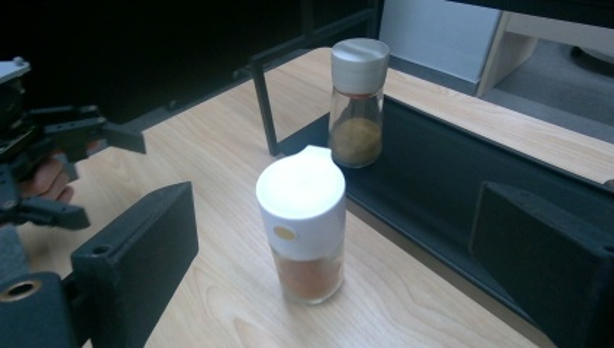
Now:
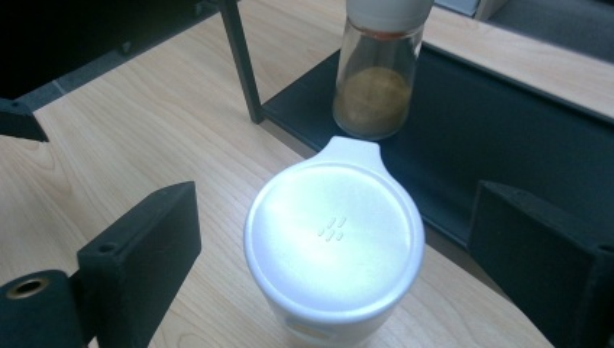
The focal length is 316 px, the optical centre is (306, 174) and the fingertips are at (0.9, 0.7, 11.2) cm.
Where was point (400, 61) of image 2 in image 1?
[370, 113]
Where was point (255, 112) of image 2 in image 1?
[272, 147]
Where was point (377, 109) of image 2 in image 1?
[356, 145]
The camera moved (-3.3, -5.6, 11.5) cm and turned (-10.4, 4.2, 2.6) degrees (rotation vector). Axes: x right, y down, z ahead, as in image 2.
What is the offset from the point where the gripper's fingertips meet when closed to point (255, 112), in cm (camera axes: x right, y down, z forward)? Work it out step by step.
Match in image 1: (272, 147)
Lens distortion: small
Corrected for the turn = (272, 147) rotated by (10.4, -4.2, -2.6) degrees = (244, 89)
Parallax in y = 89 - 112 = -23 px
Pixels from centre = 89 - 174 = -85 px
Depth = (focal length × move down - pixels from centre × move ahead) / parallax = (316 × (-5.6) - (-85) × 11.5) / (-23) = (-1769.6 - (-977.5)) / (-23) = -792.1 / (-23) = 34.4 cm
Right of the camera = (x - centre x) × depth / focal length = (255 - 306) × 34.4 / 316 = -5.6 cm
Down from the camera = (y - centre y) × depth / focal length = (112 - 174) × 34.4 / 316 = -6.7 cm
From the fingertips = (right, down, depth) - fingertips = (-5.6, -6.7, 34.4) - (0.9, 0.7, 11.2) = (-6.5, -7.4, 23.2) cm
Between the fingers? no
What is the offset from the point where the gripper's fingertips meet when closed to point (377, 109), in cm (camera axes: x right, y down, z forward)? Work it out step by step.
Match in image 1: (356, 145)
Lens distortion: small
Corrected for the turn = (356, 145) rotated by (10.4, -4.2, -2.6) degrees = (331, 84)
Parallax in x = 331 - 377 = -46 px
Pixels from centre = 331 - 306 = 25 px
Depth = (focal length × move right - pixels from centre × move ahead) / parallax = (316 × (-3.3) - 25 × 11.5) / (-46) = (-1042.8 - 287.5) / (-46) = -1330.3 / (-46) = 28.9 cm
Right of the camera = (x - centre x) × depth / focal length = (377 - 306) × 28.9 / 316 = 6.5 cm
Down from the camera = (y - centre y) × depth / focal length = (109 - 174) × 28.9 / 316 = -5.9 cm
From the fingertips = (right, down, depth) - fingertips = (6.5, -5.9, 28.9) - (0.9, 0.7, 11.2) = (5.6, -6.6, 17.7) cm
Between the fingers? no
